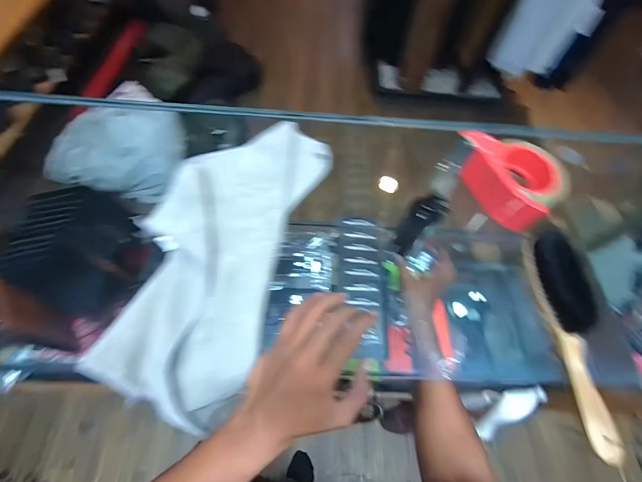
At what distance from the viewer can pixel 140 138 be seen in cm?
149.9

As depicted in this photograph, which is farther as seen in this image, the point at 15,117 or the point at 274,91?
the point at 274,91

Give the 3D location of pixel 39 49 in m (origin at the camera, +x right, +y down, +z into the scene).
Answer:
(-1.436, -0.978, 1.541)

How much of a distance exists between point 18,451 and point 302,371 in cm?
160.7

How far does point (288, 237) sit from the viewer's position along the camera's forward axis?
684mm

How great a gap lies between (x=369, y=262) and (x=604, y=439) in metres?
0.453

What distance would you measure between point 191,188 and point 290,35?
225.0 centimetres

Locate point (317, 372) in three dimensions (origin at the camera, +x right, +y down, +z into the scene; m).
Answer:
(-0.004, 0.119, 0.273)

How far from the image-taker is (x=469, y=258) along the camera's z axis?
41.28 inches

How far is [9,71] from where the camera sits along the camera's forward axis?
1443 mm

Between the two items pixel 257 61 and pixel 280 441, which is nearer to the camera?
pixel 280 441

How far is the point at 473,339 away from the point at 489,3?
199.3cm

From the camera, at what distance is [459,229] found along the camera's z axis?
1.068 m

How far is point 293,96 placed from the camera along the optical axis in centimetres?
231.1

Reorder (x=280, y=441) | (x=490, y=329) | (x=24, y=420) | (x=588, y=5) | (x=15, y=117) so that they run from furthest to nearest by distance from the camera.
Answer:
(x=588, y=5) → (x=15, y=117) → (x=24, y=420) → (x=490, y=329) → (x=280, y=441)

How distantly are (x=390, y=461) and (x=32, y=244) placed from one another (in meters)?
1.389

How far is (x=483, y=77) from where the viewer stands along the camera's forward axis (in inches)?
79.57

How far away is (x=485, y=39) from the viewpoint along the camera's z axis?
6.303ft

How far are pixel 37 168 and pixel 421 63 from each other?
2418mm

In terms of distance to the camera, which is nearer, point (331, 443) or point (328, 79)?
point (331, 443)

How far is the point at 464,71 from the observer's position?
2.056m

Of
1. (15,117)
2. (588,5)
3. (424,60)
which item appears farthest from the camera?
(424,60)

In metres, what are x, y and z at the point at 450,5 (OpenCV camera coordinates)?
(0.813, -1.480, 1.897)
